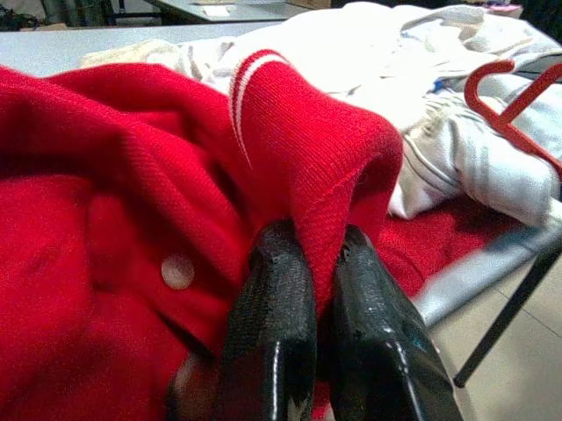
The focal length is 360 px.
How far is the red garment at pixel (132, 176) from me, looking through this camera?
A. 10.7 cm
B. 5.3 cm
A
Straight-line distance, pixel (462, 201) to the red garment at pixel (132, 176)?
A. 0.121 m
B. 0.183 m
B
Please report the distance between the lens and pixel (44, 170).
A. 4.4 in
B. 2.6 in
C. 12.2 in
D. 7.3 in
A
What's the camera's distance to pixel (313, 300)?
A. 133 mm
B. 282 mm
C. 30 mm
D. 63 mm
D
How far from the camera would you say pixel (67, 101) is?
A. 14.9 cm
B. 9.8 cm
B
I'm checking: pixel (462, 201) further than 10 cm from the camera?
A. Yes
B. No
A
